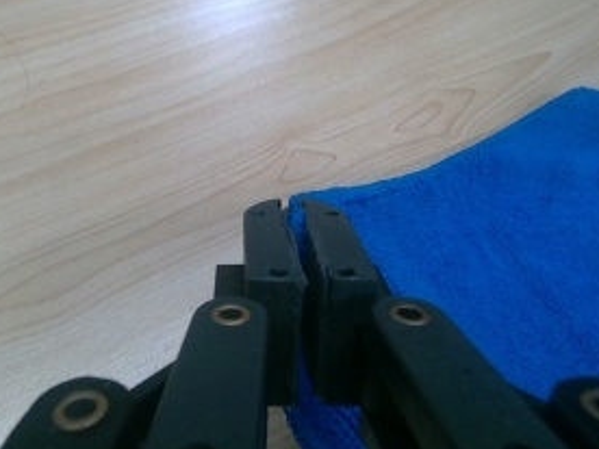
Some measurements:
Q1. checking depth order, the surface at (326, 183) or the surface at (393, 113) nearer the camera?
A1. The surface at (326, 183)

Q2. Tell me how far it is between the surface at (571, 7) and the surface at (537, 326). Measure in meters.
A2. 0.246 m

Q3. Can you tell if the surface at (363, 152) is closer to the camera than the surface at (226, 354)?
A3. Nope

